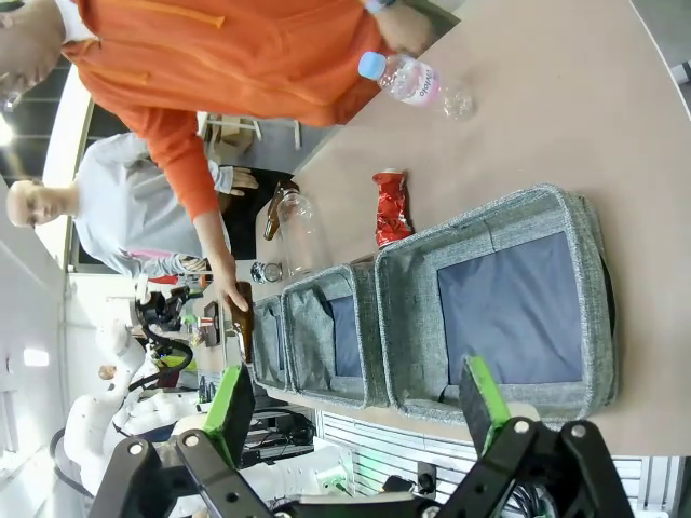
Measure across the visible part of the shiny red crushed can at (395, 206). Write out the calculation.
Real span ~ 4.8 cm
Opposite edges: (378, 209), (408, 205)
Span in the image = sqrt((408 - 378)**2 + (209 - 205)**2) = 30 px
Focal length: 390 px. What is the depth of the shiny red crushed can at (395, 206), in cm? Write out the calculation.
Distance = focal length * real span / span in the image = 390 * 4.8 / 30 = 62.4 cm
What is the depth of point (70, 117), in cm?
456.4
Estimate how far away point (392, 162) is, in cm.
64.3
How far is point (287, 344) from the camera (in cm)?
81.9
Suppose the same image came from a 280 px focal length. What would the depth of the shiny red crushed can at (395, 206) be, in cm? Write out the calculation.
Distance = focal length * real span / span in the image = 280 * 4.8 / 30 = 44.8 cm
